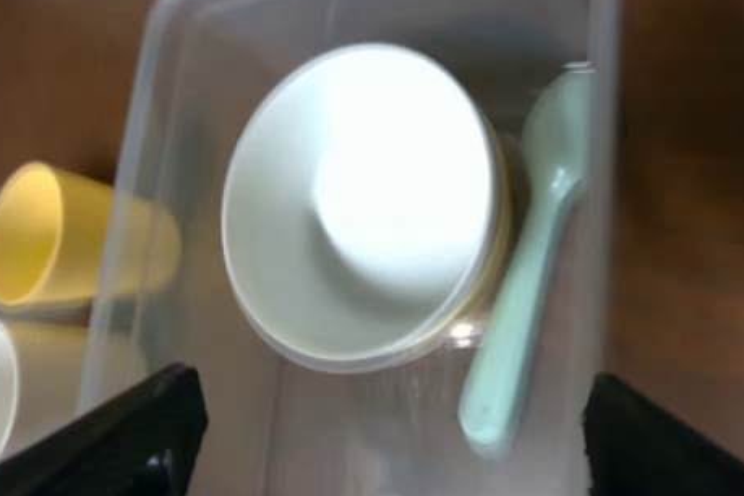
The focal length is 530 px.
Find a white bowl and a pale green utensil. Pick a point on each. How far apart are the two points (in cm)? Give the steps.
White bowl: pixel (362, 198), depth: about 22.9 cm
Pale green utensil: pixel (560, 115), depth: about 22.2 cm
Gap in the image plane: about 9.1 cm
Depth gap = 22.9 - 22.2 = 0.7 cm
Total distance = sqrt(gap in the image plane^2 + depth gap^2) = sqrt(9.1^2 + 0.7^2) = 9.1 cm
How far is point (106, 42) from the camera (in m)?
0.415
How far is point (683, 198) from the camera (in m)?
0.199
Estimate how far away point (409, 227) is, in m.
0.219
